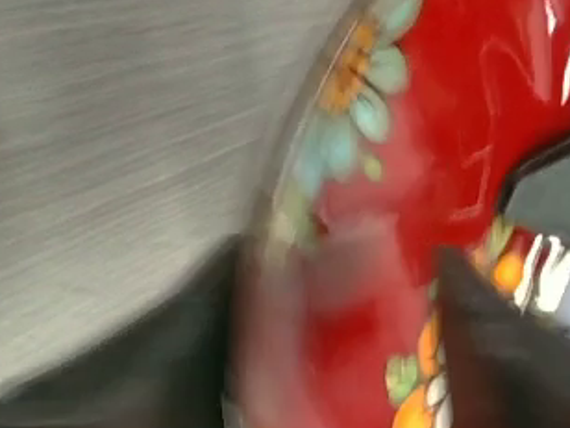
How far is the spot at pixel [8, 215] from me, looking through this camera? About 0.291 metres.
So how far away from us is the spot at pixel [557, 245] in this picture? About 0.218 metres.
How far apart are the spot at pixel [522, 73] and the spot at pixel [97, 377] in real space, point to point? About 0.143 metres.
